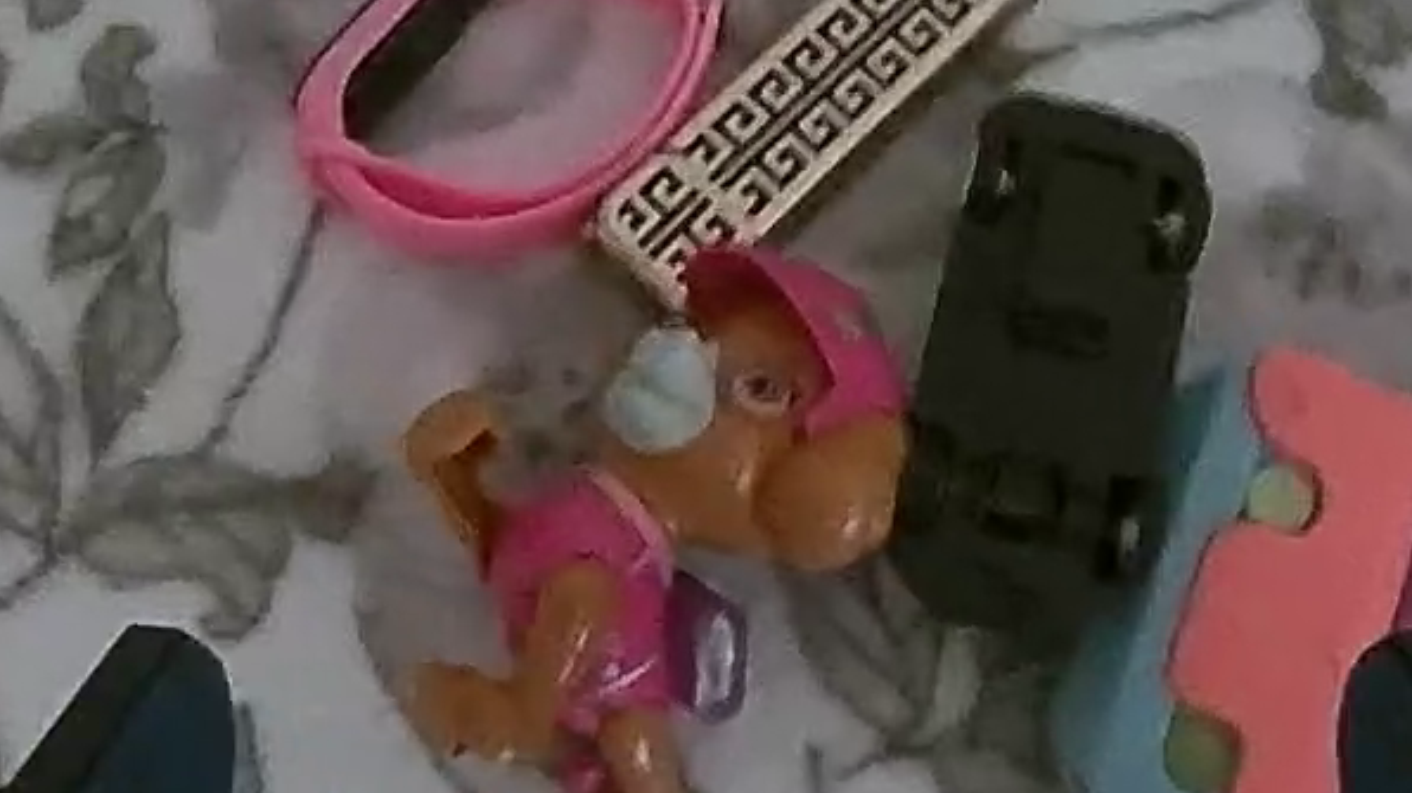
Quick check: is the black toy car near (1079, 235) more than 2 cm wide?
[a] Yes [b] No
a
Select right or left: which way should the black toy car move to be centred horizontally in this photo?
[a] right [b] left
b
